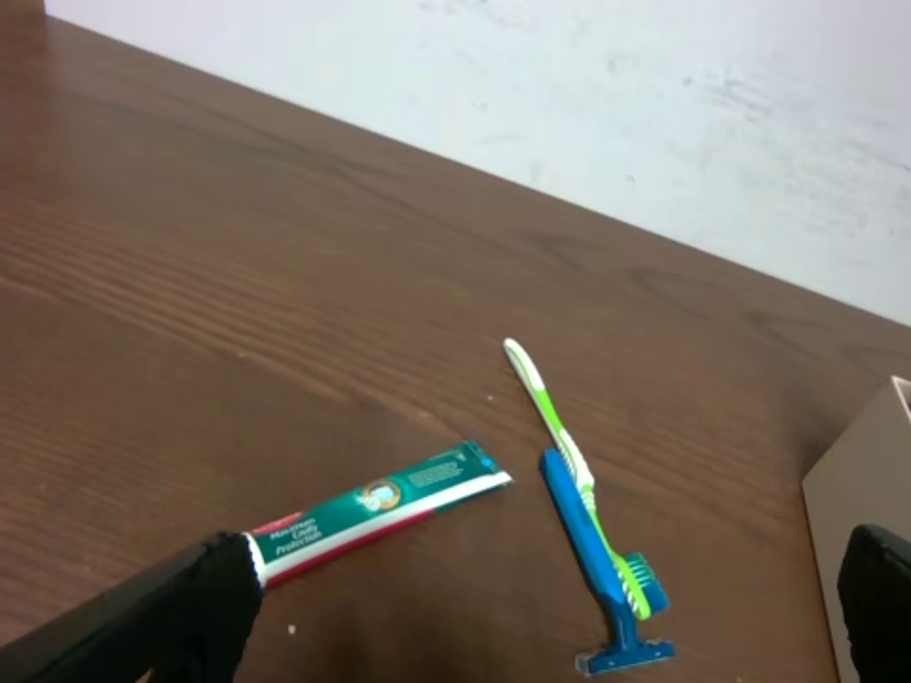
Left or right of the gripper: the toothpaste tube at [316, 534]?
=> left
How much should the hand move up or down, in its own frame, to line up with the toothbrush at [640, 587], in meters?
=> 0.144 m down
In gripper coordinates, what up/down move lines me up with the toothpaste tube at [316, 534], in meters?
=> 0.097 m down
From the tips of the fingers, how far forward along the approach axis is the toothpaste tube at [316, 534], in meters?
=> 0.109 m
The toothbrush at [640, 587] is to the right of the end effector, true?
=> yes
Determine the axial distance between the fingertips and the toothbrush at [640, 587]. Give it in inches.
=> 5.0 in
